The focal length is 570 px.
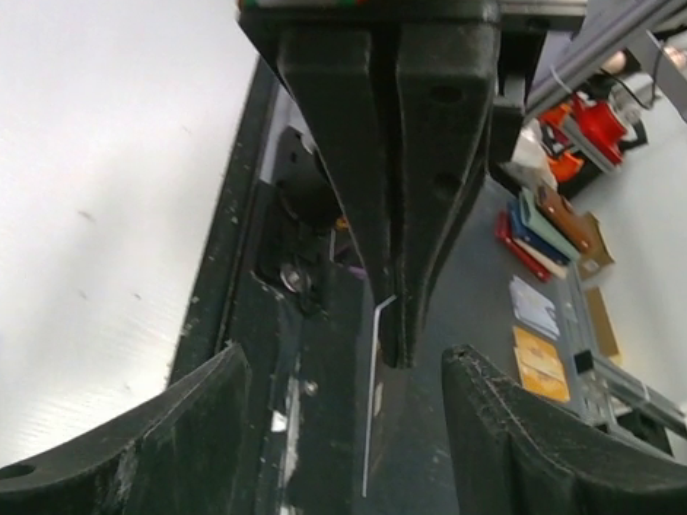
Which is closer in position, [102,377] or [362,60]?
[362,60]

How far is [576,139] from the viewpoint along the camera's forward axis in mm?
1338

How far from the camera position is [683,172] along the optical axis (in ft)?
8.70

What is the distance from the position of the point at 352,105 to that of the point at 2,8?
0.43m

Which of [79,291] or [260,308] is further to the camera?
[260,308]

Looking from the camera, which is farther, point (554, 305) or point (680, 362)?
point (680, 362)

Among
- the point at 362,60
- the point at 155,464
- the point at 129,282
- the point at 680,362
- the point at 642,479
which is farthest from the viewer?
the point at 680,362

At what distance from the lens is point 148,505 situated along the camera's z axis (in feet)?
0.26

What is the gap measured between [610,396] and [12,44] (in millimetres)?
782

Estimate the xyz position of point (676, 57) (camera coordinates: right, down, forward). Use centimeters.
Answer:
(44.4, -26.7, 74.8)

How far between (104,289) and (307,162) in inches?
10.31

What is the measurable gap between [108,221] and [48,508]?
387 mm

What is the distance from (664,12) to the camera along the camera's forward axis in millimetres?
652

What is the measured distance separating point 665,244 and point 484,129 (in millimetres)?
2880

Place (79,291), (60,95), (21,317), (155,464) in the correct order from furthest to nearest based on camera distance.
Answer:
(60,95), (79,291), (21,317), (155,464)

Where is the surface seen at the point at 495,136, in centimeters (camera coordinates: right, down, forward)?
(4.9, -3.9, 18.5)

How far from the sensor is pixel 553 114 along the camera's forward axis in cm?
95.0

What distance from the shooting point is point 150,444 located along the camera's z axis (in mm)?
83

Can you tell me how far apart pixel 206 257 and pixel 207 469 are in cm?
35.9

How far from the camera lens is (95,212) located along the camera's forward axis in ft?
1.35

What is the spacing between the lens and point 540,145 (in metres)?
0.88

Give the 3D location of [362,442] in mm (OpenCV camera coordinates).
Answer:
(16, 150, 456)

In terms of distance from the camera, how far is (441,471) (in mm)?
499
